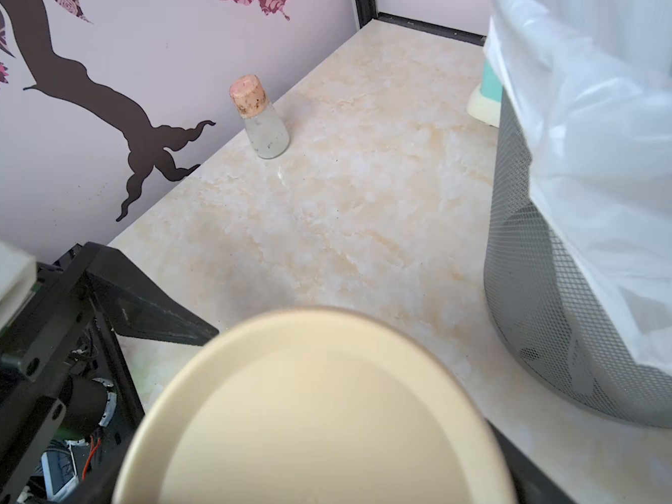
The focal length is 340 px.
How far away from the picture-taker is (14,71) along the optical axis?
0.427 meters

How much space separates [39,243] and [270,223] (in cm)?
41.7

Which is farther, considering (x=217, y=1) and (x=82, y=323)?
(x=217, y=1)

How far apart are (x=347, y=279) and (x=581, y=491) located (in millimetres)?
266

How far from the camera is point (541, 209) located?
131 mm

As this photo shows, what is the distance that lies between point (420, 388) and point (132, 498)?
62 mm

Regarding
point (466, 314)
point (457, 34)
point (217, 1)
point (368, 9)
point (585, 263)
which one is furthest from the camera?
point (368, 9)

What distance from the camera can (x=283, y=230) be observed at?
479 mm

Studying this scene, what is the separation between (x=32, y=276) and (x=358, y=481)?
122 mm

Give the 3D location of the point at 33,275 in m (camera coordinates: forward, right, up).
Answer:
(0.110, -0.105, -0.008)

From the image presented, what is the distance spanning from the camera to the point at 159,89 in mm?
550

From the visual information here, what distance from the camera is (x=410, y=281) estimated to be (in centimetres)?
39.4

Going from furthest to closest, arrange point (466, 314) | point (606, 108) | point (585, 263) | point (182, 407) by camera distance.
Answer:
point (466, 314) > point (585, 263) > point (606, 108) > point (182, 407)

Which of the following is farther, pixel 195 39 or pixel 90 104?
pixel 195 39

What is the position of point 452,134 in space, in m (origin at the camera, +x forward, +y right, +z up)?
(0.488, 0.162, 0.155)

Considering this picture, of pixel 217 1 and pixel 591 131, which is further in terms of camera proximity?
pixel 217 1

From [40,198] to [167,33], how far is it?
321 millimetres

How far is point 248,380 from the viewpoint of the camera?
74mm

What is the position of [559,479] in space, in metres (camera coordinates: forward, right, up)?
(0.282, 0.176, -0.168)

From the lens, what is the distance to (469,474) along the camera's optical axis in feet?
0.225

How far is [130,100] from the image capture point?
0.533 meters

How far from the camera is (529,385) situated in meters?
0.318
